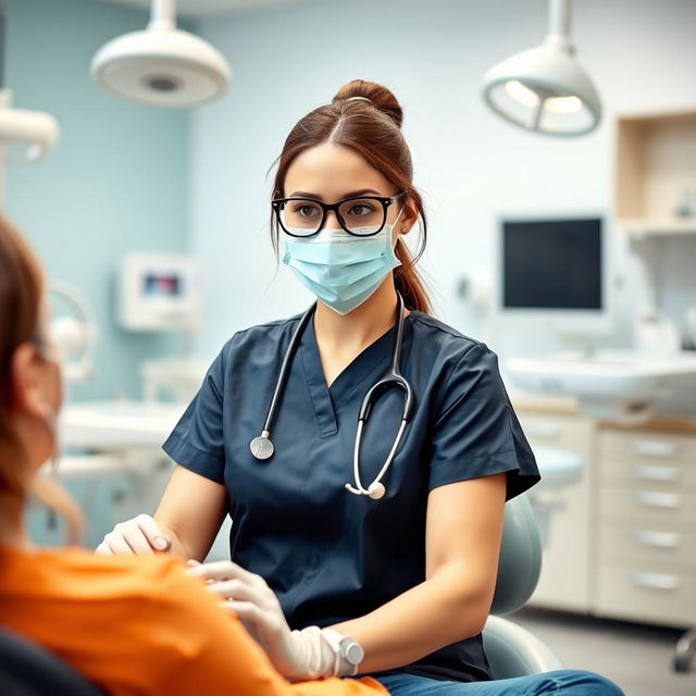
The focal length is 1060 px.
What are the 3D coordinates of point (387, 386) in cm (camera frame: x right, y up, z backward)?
(5, -5, -137)

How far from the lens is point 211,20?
4.79m

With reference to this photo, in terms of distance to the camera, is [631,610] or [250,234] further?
[250,234]

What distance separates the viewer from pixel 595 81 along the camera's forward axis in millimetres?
3828

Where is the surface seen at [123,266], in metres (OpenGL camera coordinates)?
(-0.93, 0.33, -4.36)

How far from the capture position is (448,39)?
4168 mm

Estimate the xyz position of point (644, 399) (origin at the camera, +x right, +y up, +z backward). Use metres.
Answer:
(0.86, -0.15, -3.06)

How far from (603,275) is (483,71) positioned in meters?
1.10

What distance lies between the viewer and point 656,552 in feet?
10.7

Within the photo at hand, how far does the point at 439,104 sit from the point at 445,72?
0.13m

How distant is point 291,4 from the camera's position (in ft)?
15.0

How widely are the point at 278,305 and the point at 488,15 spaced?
1.45m

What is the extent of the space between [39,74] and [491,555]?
11.4 ft

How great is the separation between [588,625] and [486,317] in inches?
47.6

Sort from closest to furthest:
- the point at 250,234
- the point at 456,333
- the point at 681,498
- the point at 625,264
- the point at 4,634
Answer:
the point at 4,634 → the point at 456,333 → the point at 681,498 → the point at 625,264 → the point at 250,234

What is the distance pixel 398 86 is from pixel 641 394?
1.89m

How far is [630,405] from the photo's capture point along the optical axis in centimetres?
313

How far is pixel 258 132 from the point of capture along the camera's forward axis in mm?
4648

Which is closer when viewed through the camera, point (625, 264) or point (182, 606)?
point (182, 606)

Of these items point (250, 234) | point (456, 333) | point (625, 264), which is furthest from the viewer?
point (250, 234)

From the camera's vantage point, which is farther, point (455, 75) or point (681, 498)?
point (455, 75)

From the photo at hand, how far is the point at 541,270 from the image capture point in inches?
140

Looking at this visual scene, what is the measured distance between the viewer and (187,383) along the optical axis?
14.3 feet
